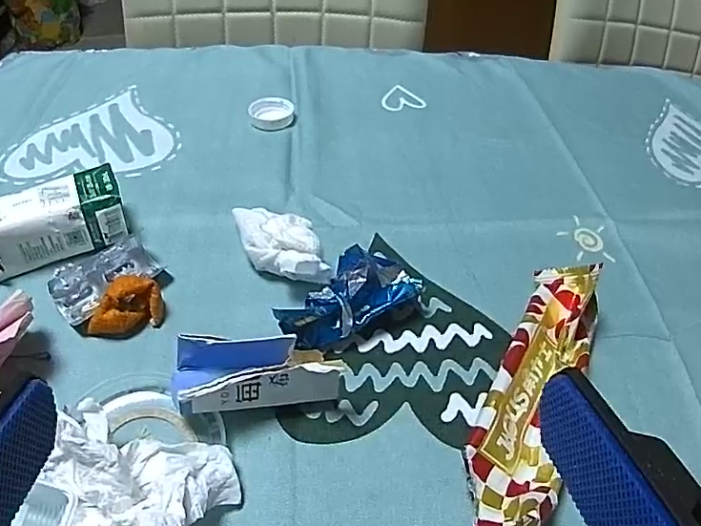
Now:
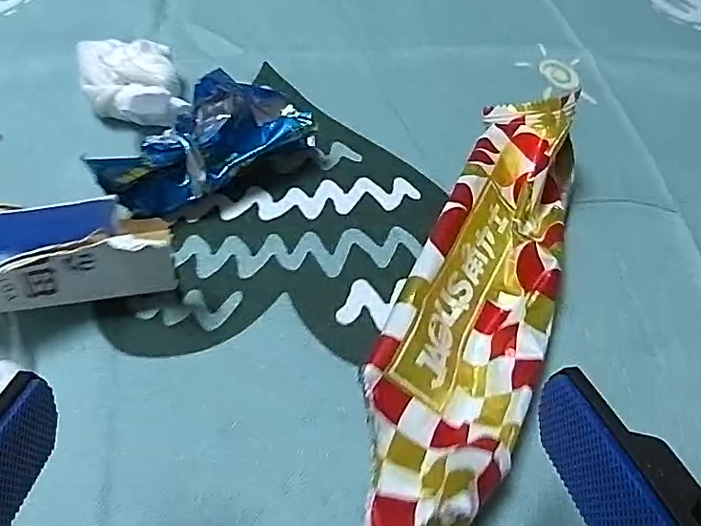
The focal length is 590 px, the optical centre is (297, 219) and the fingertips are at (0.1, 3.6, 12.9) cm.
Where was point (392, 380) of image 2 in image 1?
[482, 454]
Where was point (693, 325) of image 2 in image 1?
[679, 424]
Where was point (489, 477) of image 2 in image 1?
[546, 506]
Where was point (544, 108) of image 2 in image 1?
[577, 272]
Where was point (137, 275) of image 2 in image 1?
[318, 389]
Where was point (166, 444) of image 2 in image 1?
[332, 502]
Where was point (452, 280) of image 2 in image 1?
[516, 392]
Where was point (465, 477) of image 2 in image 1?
[532, 504]
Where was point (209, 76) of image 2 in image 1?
[350, 250]
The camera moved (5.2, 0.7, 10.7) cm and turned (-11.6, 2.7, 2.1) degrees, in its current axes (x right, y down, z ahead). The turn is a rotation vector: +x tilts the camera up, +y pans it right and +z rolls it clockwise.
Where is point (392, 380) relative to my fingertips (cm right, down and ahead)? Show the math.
Same point in image 1: (482, 454)
Lens distortion: too large to triangulate
Depth ≈ 17.7 cm
Right of the camera ≈ 3.0 cm
Down from the camera ≈ 5.0 cm
From the fingertips = (right, down, depth) - fingertips = (3.0, 5.0, 17.7) - (0.1, 3.6, 12.9) = (2.9, 1.4, 4.8) cm
If I closed now, would that point be between the fingertips? no
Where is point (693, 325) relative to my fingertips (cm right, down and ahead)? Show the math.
Same point in image 1: (679, 424)
Lens distortion: too large to triangulate
Depth ≈ 20.2 cm
Right of the camera ≈ 16.5 cm
Down from the camera ≈ 4.4 cm
From the fingertips = (right, down, depth) - fingertips = (16.5, 4.4, 20.2) - (0.1, 3.6, 12.9) = (16.4, 0.8, 7.3) cm
If I closed now, would that point be between the fingertips? no
